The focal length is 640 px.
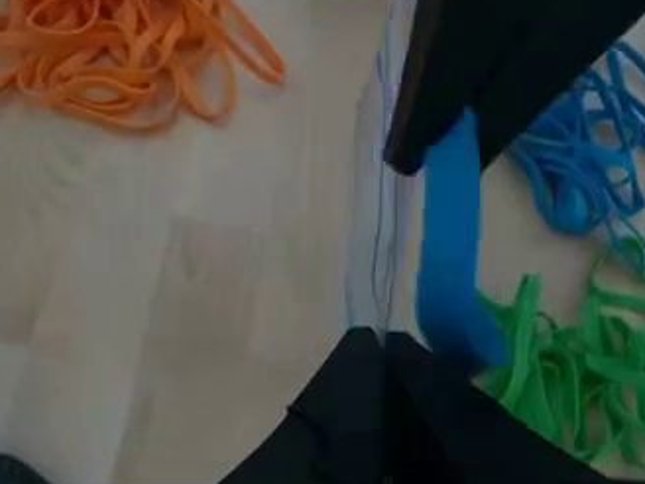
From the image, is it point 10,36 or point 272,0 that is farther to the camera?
point 272,0

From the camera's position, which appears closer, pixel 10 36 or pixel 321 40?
pixel 10 36

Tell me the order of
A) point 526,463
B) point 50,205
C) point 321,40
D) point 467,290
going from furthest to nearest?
1. point 321,40
2. point 50,205
3. point 467,290
4. point 526,463

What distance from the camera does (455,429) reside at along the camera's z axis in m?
0.07

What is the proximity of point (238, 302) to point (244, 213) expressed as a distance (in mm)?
42

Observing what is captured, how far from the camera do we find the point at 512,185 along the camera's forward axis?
322 mm

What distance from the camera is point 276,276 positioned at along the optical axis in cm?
27.9

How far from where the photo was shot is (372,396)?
0.08 meters

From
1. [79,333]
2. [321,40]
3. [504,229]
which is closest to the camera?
[79,333]

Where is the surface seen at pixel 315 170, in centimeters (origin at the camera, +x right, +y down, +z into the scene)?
(-0.3, -3.4, 30.4)

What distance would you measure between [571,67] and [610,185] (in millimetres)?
265

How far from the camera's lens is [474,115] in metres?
0.09

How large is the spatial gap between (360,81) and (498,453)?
0.943 feet

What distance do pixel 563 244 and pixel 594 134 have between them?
2.79 inches

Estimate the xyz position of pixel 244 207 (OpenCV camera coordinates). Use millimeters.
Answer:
(-35, -16, 290)

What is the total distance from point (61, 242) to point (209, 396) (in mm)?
90

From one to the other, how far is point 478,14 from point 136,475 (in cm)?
21.2

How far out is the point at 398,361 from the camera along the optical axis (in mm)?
88

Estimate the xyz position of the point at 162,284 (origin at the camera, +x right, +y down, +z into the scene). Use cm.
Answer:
(-6.7, 1.8, 26.8)

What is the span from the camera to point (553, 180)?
317 millimetres

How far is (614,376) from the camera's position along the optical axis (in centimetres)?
26.6

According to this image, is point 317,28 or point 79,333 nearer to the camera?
point 79,333

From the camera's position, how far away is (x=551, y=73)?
8.3 cm
